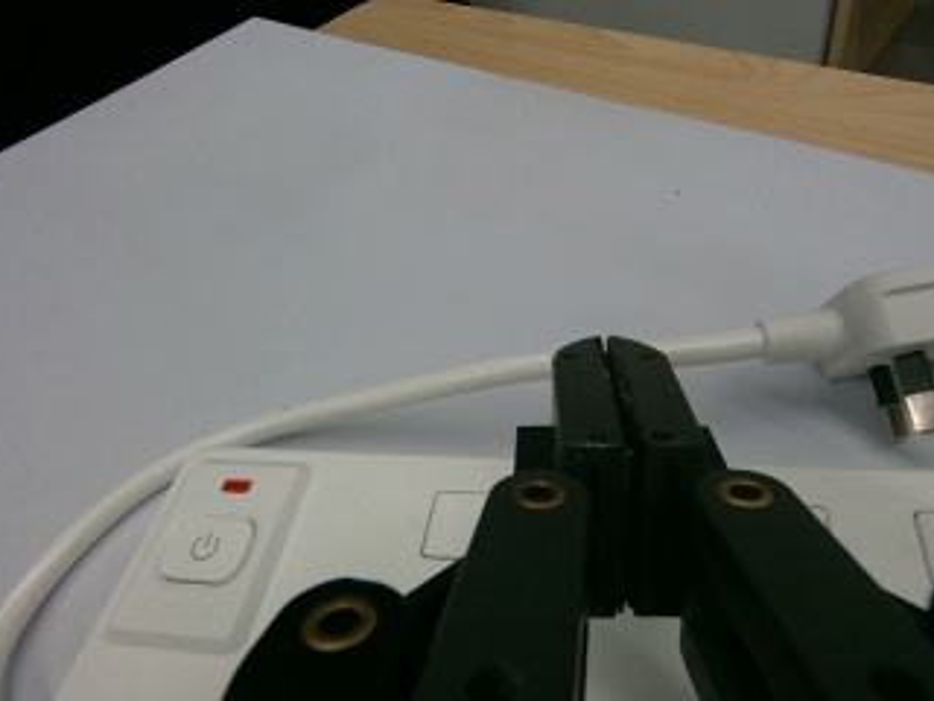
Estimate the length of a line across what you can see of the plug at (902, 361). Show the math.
Physical size ~ 3.4 cm
Edges: (888, 271), (913, 430)
Size in the image = sqrt((913 - 888)**2 + (430 - 271)**2) = 161 px
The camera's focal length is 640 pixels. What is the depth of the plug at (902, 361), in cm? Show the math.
Distance from the camera = focal length * physical size / size in the image = 640 * 3.4 / 161 = 13.5 cm
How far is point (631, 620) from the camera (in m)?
0.090
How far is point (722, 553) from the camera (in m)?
0.064
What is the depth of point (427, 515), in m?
0.122
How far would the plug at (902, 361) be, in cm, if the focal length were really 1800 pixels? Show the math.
Distance from the camera = focal length * physical size / size in the image = 1800 * 3.4 / 161 = 38.0 cm
